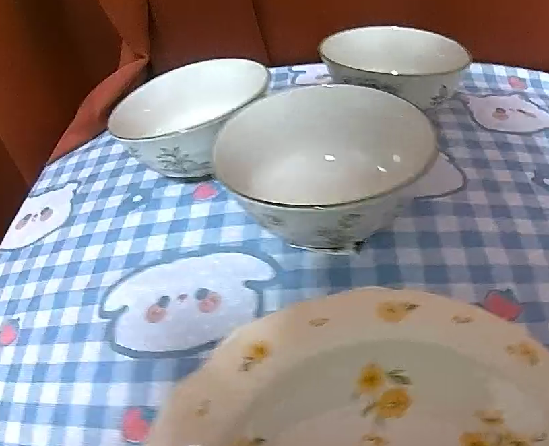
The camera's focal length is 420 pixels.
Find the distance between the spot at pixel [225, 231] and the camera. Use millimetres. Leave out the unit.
293
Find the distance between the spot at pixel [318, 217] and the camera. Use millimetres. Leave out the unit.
194
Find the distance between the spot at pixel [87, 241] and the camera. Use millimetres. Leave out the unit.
319
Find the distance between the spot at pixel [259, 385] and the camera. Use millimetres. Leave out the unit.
164
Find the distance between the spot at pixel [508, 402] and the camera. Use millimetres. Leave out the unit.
143
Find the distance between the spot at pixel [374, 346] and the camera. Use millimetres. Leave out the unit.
169
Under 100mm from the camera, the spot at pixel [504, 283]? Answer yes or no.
No.
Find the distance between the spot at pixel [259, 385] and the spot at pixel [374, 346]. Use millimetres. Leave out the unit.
53
